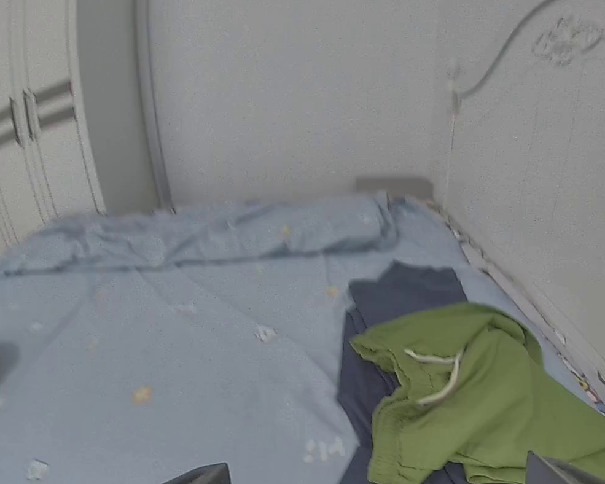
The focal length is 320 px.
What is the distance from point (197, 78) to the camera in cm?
172.3

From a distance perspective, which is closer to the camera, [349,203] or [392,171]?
[349,203]

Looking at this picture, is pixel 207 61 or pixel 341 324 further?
pixel 207 61

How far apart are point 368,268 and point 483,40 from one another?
805 mm

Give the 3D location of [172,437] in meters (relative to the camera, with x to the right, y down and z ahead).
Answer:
(-0.187, 0.250, 0.373)

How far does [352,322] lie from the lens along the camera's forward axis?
22.29 inches

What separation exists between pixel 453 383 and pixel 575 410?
0.192 metres

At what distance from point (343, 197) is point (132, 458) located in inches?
36.42

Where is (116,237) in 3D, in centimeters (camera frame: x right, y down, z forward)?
(-59.4, -3.3, 98.4)

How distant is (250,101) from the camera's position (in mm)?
1741

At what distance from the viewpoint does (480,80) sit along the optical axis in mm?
836

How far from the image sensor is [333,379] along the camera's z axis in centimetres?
44.5

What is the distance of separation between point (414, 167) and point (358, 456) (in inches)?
66.83

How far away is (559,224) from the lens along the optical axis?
0.486 meters

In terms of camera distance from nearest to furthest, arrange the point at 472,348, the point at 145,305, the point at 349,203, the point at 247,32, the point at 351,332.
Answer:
the point at 472,348, the point at 351,332, the point at 145,305, the point at 349,203, the point at 247,32

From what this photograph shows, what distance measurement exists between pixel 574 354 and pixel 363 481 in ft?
1.407

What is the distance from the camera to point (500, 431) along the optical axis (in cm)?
27.3

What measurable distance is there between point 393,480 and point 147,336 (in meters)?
0.524

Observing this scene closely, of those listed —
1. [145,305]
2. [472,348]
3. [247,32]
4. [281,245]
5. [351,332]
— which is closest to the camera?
[472,348]

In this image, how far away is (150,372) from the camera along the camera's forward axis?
0.497 metres

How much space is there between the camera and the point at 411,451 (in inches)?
10.55

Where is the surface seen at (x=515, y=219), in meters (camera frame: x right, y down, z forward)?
(0.498, -0.073, 0.659)
